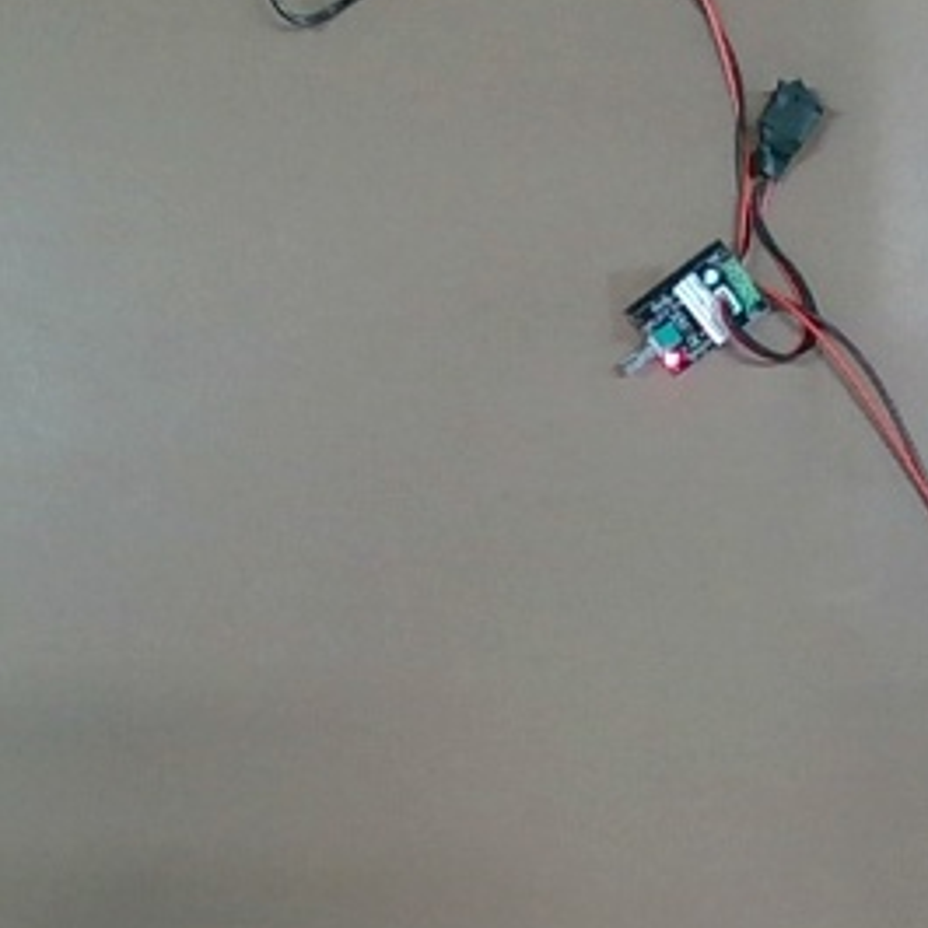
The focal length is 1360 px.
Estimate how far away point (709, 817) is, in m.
0.601
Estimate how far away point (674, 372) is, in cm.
58.0
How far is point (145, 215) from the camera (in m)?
0.574
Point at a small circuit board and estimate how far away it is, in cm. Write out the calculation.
Location: (691, 316)
Opposite edges: (620, 368), (746, 273)
Apparent size = sqrt((746 - 620)^2 + (368 - 273)^2) = 158 px
Real size ≈ 6.5 cm
Distance from the camera = focal length * real size / apparent size = 1360 * 6.5 / 158 = 55.9 cm
